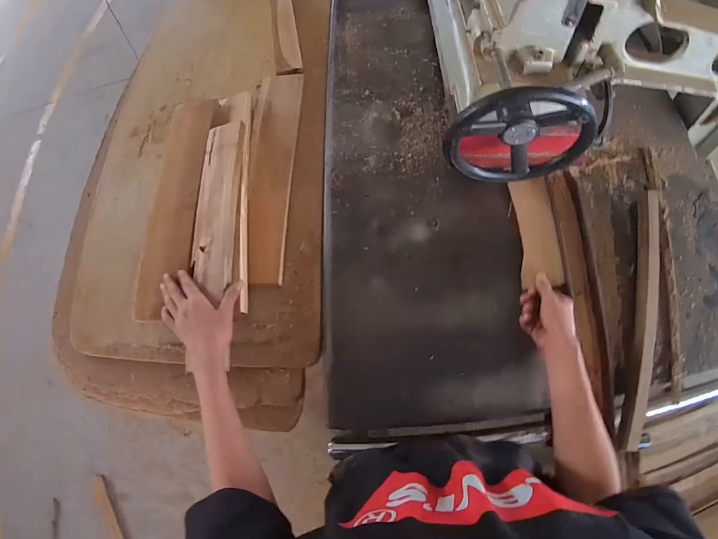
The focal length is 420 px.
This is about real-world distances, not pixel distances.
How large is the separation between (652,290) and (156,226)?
2.910ft

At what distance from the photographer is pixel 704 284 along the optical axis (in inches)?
23.98

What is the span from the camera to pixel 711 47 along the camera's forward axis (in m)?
0.498

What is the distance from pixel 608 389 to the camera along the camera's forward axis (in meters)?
0.560

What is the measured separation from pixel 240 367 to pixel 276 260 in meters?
0.191

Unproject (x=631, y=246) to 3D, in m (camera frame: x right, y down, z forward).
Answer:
(0.505, -0.033, 0.654)

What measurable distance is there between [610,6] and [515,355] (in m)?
0.580

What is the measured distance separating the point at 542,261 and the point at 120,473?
1.622m

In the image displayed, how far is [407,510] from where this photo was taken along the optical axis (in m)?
0.280

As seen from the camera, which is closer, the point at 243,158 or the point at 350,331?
the point at 350,331

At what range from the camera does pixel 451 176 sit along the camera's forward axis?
735 millimetres

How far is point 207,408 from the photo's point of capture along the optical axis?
1.648 ft

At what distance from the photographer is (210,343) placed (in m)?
0.574

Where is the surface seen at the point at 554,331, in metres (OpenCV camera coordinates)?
(0.275, 0.092, 0.542)

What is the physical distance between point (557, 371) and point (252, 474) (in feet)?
1.363

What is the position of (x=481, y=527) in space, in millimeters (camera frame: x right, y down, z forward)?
(82, 182, 242)

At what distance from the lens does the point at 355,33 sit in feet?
2.817

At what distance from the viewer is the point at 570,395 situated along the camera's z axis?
48.7 cm

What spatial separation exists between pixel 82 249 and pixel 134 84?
46.0 cm
